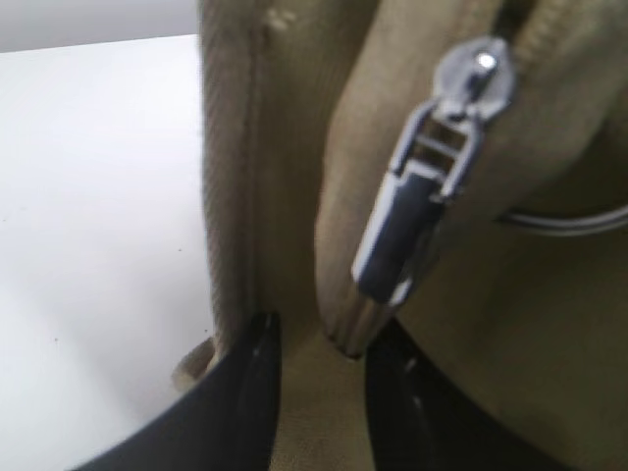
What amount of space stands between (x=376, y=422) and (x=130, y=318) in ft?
0.37

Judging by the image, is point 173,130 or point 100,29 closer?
point 173,130

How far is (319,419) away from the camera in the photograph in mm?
134

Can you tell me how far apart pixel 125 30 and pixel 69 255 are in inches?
12.15

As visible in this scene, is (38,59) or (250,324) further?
(38,59)

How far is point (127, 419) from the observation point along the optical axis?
151 mm

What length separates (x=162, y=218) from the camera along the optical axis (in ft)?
0.75

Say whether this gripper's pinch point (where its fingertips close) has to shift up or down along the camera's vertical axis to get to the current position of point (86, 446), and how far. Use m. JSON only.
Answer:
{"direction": "down", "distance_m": 0.035}

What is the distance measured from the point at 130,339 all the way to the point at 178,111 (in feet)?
0.60

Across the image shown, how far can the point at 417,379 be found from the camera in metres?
0.09

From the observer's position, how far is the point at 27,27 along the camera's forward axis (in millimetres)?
374

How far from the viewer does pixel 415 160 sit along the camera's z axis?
0.233ft

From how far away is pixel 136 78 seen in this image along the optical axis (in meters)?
0.34

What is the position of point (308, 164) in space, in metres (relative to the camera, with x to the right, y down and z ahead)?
(-0.001, -0.011, 0.096)

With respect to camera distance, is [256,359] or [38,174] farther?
[38,174]

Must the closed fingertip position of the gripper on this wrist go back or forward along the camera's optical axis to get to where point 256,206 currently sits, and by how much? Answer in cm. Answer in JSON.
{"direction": "back", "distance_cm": 2.5}

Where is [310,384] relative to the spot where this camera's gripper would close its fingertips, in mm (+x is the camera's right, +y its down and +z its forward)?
(-3, 13, 12)

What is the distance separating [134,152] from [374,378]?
210 mm

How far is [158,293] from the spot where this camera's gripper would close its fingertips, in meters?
0.10

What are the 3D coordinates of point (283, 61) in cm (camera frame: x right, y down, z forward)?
(-0.5, -2.7, 8.2)

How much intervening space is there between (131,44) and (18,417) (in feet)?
1.03

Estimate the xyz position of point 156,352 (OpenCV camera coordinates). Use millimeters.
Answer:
(-56, 47, 172)

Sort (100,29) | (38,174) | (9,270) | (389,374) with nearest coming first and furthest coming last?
1. (389,374)
2. (9,270)
3. (38,174)
4. (100,29)

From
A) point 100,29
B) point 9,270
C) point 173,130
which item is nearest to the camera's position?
point 9,270

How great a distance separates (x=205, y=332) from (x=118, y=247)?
5.9cm

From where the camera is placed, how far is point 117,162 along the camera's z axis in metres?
0.26

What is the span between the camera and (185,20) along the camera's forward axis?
481 mm
